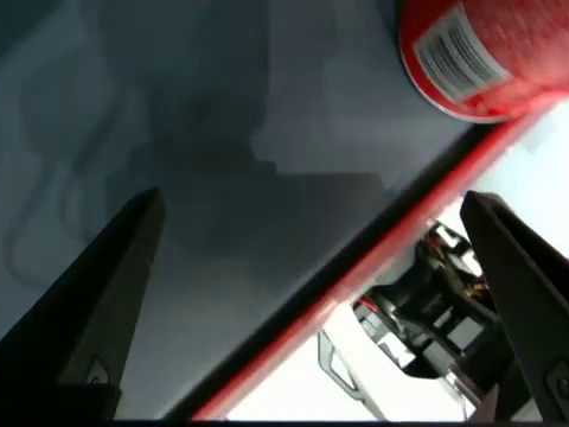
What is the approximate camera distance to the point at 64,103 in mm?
148

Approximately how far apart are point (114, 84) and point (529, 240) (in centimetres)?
14.9

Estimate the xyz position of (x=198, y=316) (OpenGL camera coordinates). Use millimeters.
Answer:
(-34, -41, -154)

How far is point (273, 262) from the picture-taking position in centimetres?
15.4

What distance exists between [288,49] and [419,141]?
0.063m

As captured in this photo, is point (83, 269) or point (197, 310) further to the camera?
point (197, 310)

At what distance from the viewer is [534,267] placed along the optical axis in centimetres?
9.2

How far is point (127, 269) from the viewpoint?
96 mm

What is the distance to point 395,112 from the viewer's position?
153mm

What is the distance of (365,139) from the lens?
15.3 cm

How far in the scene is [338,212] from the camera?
154 mm

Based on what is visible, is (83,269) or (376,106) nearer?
(83,269)

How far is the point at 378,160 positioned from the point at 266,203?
0.048 metres

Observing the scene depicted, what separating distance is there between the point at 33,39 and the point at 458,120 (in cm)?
16.7

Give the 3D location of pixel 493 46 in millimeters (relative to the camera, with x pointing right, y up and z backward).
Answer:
(59, 47, -109)

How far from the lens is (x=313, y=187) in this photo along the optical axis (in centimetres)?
15.4

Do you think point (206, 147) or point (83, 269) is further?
point (206, 147)

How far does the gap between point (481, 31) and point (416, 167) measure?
0.057m

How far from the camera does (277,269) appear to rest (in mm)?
154

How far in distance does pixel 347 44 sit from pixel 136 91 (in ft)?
0.274

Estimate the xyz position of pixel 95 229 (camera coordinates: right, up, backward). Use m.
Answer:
(-0.074, -0.006, -0.152)
